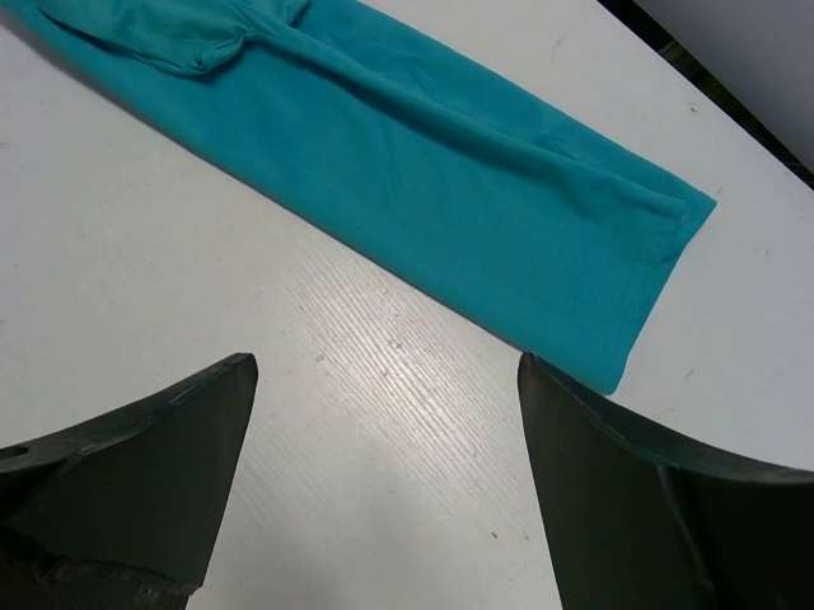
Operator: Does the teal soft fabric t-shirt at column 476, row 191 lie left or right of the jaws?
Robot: Right, I think.
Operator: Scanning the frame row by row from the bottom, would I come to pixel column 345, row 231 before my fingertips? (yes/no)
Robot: No.
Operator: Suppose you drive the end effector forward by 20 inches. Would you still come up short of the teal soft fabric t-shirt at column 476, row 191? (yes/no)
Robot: No
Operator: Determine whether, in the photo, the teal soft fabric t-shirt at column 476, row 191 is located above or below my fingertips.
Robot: In the photo, the teal soft fabric t-shirt at column 476, row 191 is above the fingertips.
